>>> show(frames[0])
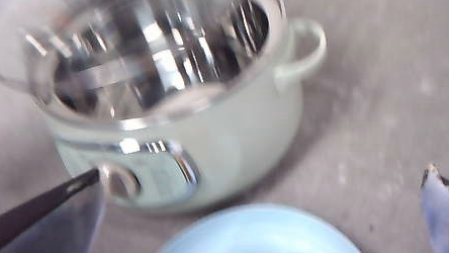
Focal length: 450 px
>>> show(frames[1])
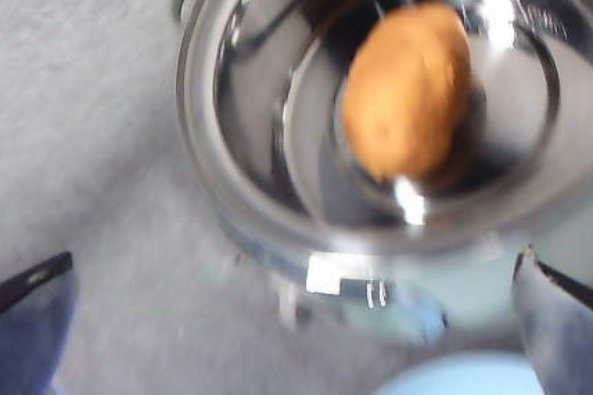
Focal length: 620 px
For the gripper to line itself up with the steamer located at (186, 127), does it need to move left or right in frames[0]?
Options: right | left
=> left
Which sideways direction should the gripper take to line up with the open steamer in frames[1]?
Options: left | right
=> left
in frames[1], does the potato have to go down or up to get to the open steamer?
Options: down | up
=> down
